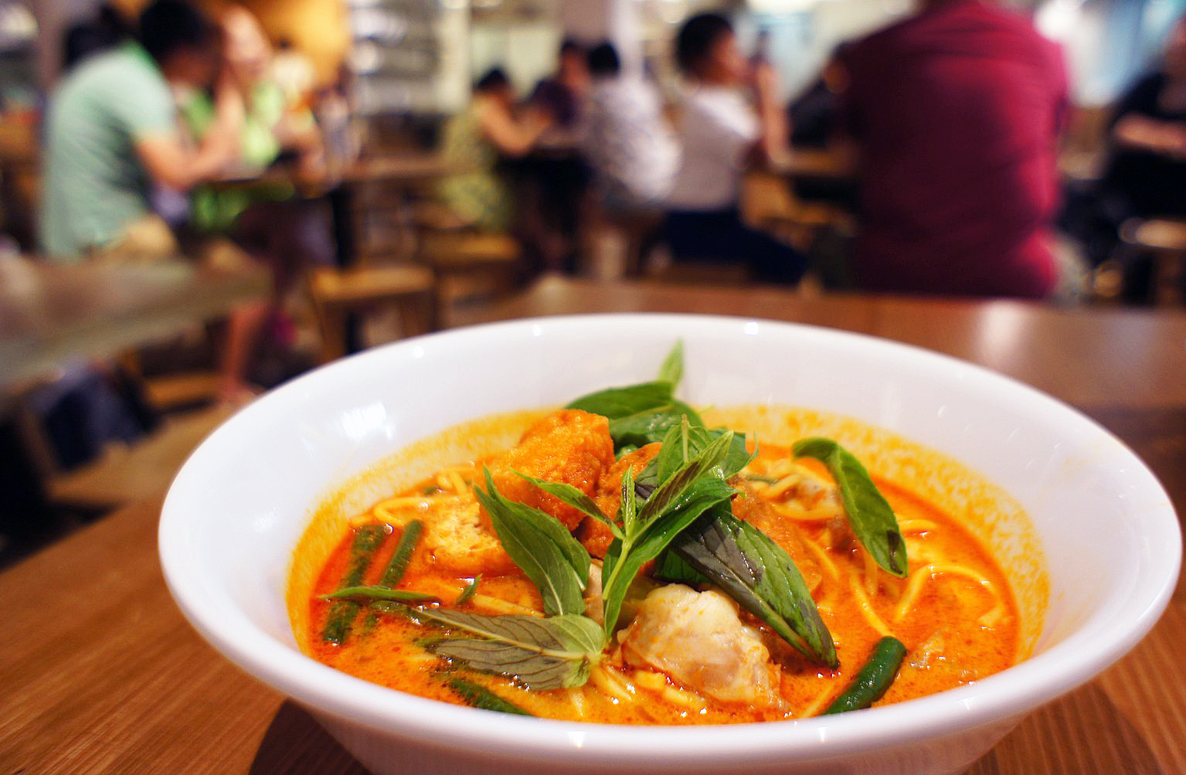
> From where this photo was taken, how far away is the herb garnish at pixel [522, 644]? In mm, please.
It's roughly 163 millimeters from the lens.
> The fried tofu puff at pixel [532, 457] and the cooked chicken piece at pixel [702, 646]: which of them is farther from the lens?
That would be the fried tofu puff.
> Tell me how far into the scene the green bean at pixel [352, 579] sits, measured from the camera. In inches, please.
It's about 8.0 inches away.
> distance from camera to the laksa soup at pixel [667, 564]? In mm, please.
178 millimeters.
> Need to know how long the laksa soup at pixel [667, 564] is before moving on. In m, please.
I'd say 0.162 meters.
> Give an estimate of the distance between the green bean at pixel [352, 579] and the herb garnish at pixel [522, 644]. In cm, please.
About 5.8 centimeters apart.
